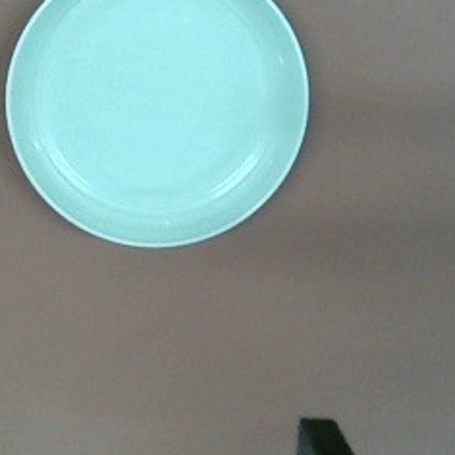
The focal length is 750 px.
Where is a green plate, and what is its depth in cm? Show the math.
Pixel: (157, 99)
Edges: (6, 100), (309, 100)
Size in pixels = 309 − 6 = 303 px
Actual size ≈ 19.9 cm
Distance = focal length × actual size / size in pixels = 750 × 19.9 / 303 = 49.3 cm
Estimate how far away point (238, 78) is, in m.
0.506
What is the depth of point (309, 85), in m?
0.513
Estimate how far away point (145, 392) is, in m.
0.585
